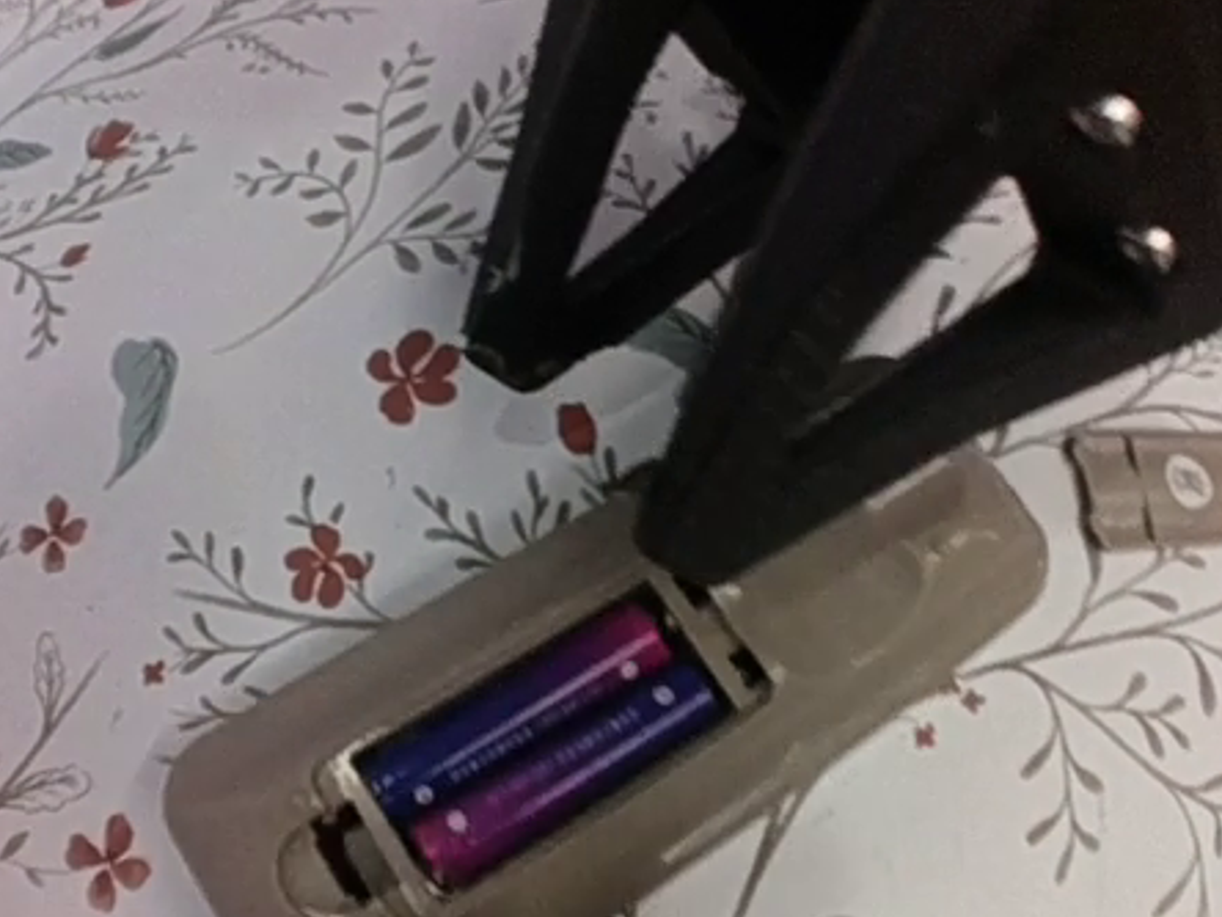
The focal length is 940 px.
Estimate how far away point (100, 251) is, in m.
0.151
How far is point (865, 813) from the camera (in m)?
0.137
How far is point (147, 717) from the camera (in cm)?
12.5
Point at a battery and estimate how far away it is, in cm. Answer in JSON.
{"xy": [466, 838], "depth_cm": 10.9}
